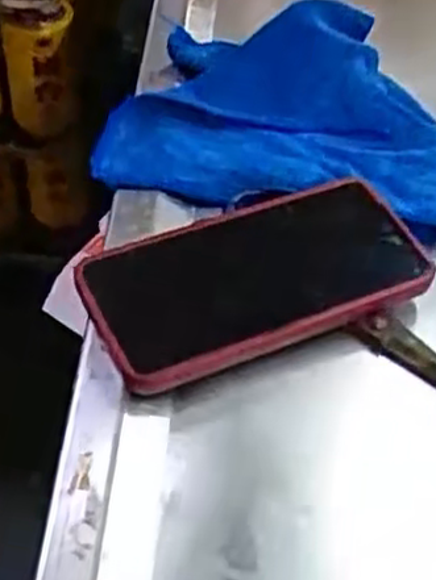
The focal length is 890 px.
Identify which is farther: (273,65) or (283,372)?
(273,65)

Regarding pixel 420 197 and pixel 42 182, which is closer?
pixel 420 197

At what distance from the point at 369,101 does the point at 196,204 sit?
5.35 inches

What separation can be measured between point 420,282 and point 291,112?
0.157 meters

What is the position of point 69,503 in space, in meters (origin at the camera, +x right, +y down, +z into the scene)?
(-0.059, 0.085, 0.356)

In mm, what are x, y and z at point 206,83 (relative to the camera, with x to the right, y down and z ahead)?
(-7, -128, 555)

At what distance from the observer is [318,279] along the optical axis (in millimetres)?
537

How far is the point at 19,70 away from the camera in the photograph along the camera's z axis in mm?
1084

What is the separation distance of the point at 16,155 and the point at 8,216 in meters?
0.120

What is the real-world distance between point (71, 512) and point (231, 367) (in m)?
0.103

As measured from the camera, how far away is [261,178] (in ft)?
1.672

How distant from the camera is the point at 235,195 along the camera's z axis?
1.630 ft

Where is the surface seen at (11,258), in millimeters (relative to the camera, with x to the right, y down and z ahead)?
(-306, -47, 1335)

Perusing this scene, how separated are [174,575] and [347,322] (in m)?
0.151

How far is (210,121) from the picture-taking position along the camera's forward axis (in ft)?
1.758

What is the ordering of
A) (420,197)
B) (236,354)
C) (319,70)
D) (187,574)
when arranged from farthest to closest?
(319,70) → (420,197) → (236,354) → (187,574)

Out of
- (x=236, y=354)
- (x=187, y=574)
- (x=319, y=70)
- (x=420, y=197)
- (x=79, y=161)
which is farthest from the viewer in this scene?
(x=79, y=161)

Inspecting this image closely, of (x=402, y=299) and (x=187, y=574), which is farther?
(x=402, y=299)

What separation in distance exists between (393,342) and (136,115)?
8.38 inches

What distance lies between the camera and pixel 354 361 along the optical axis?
427 millimetres

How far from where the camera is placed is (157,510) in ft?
1.198

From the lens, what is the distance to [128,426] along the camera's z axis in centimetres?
40.4

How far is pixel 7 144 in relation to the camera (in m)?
1.188
